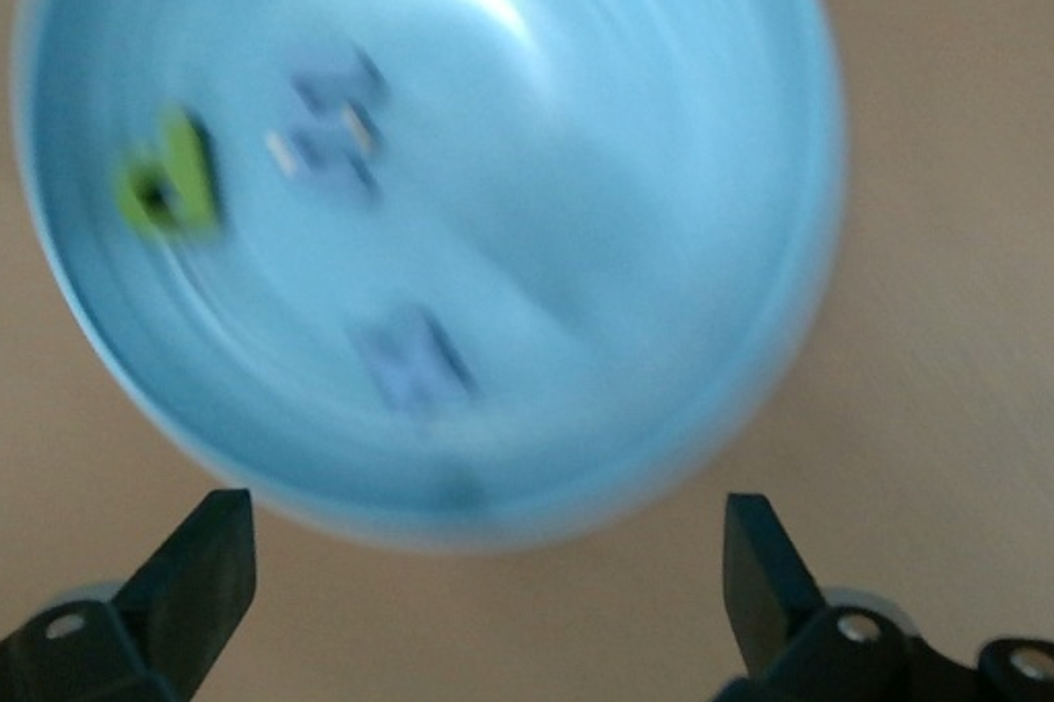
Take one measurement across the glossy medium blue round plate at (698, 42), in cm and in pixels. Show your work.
Real size ≈ 20.1 cm
Edge pixels: (19, 139), (844, 139)
Size in the image = 844 − 19 = 825 px
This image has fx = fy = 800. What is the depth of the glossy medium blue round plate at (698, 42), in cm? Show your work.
Depth = focal length × real size / size in the image = 800 × 20.1 / 825 = 19.5 cm
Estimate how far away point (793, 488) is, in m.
0.224
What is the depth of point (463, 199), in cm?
21.3
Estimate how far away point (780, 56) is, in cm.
18.3
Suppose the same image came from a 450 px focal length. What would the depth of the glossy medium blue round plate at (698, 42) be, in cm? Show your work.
Depth = focal length × real size / size in the image = 450 × 20.1 / 825 = 11.0 cm
